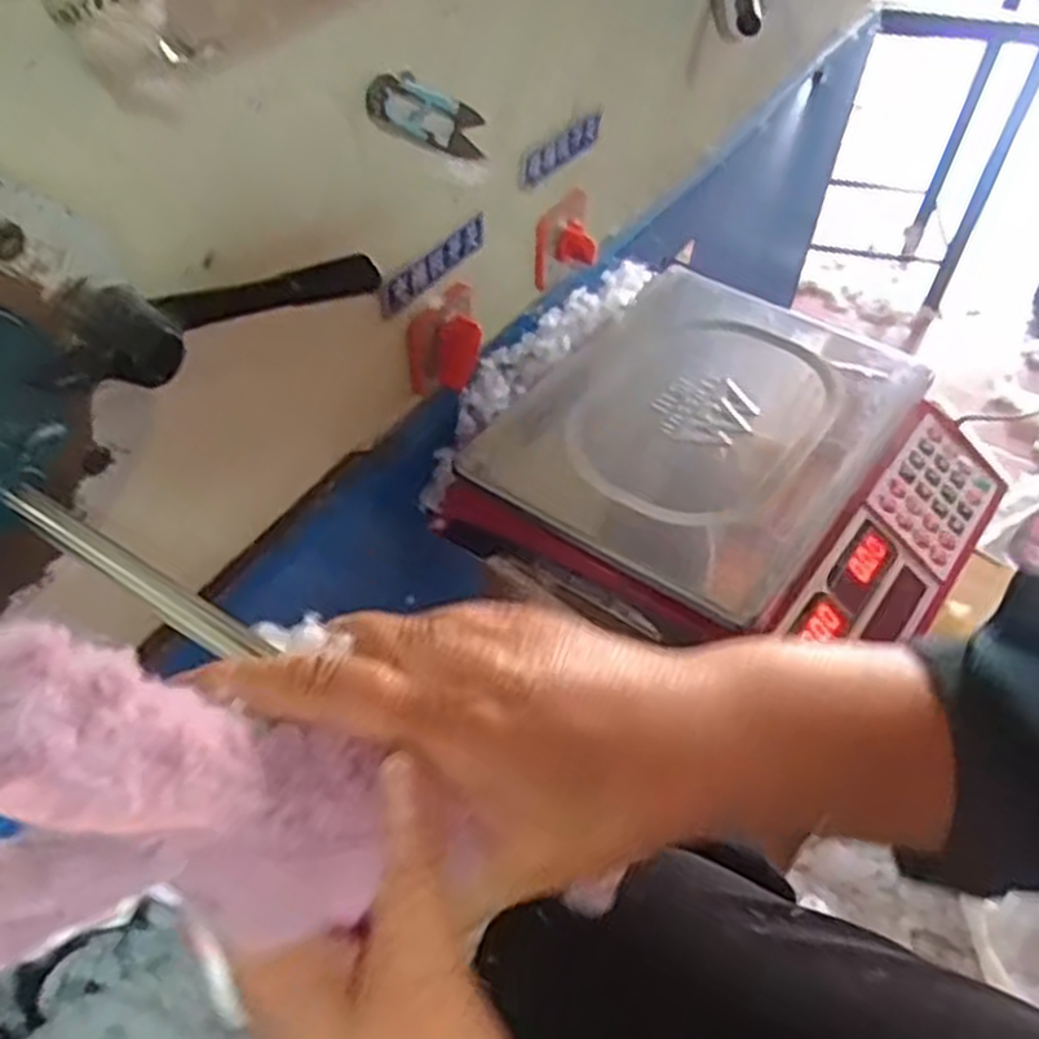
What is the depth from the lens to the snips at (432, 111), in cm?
52.5
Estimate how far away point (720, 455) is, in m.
0.64
